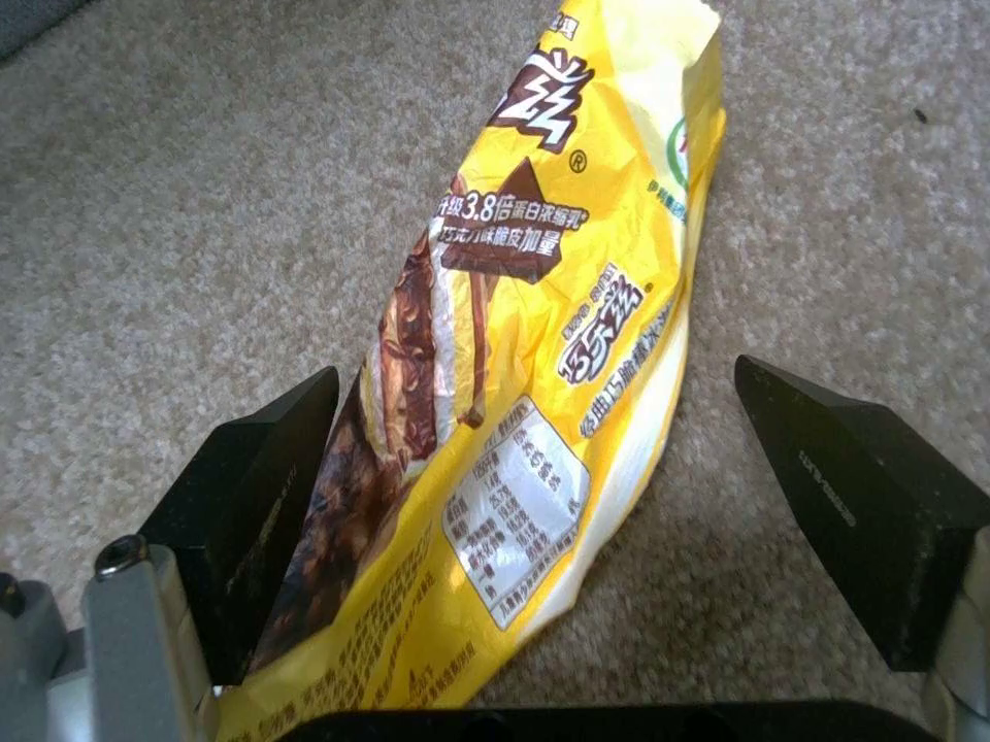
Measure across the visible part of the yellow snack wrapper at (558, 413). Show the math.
Physical size ~ 7.2 cm
Opposite edges: (379, 337), (660, 456)
Size in pixels = sqrt((660 - 379)**2 + (456 - 337)**2) = 305 px
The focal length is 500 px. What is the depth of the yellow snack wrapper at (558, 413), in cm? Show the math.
Distance = focal length * physical size / size in pixels = 500 * 7.2 / 305 = 11.8 cm
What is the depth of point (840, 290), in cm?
14.2
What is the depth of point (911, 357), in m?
0.135
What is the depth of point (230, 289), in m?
0.165
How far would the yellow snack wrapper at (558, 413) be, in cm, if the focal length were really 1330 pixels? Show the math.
Distance = focal length * physical size / size in pixels = 1330 * 7.2 / 305 = 31.4 cm
